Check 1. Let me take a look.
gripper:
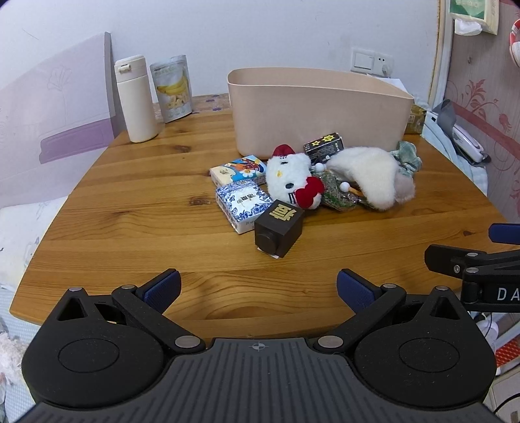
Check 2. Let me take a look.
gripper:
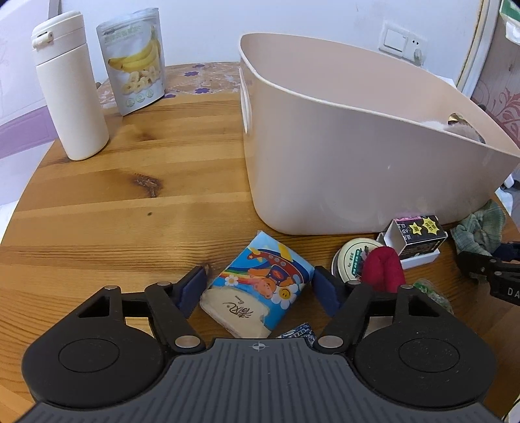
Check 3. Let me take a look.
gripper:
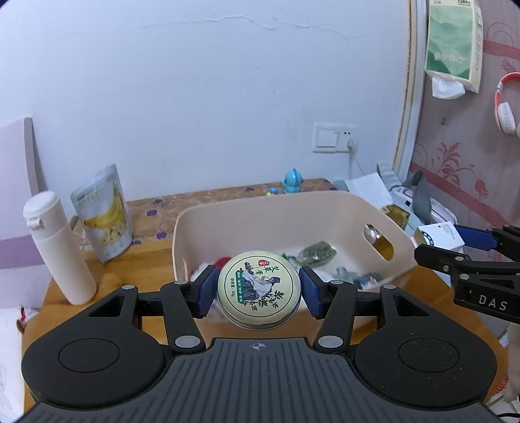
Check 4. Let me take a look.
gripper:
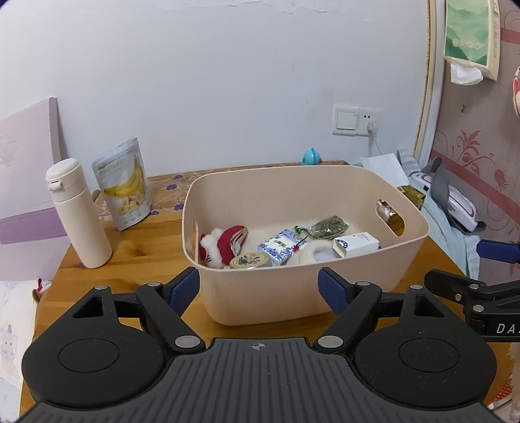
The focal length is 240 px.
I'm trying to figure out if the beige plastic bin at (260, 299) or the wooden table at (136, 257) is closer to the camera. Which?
The beige plastic bin

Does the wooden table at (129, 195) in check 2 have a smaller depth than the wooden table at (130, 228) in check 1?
Yes

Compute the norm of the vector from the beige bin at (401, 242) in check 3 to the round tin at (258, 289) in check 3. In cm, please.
25.6 centimetres

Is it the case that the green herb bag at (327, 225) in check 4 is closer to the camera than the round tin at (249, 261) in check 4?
No

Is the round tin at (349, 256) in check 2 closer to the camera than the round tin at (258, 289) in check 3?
No

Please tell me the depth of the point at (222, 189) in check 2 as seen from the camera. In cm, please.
21.4 centimetres

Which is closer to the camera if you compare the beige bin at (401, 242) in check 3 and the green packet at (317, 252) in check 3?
The beige bin

